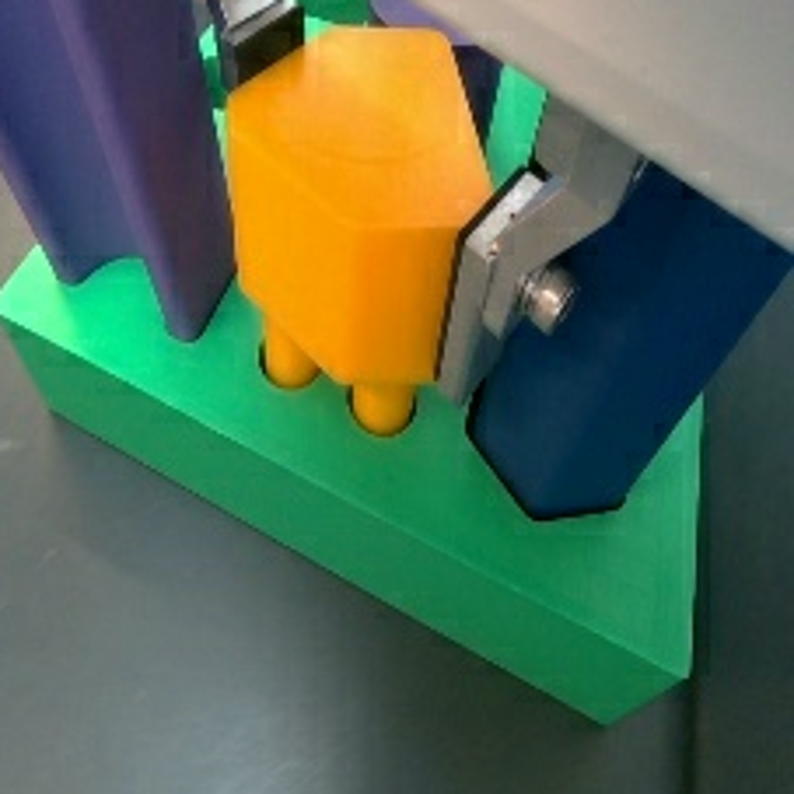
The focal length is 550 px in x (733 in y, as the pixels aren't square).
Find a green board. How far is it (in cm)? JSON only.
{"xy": [592, 613], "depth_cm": 14.4}
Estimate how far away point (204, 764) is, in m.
0.17
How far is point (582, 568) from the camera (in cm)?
14.9
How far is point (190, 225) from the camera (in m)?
0.17
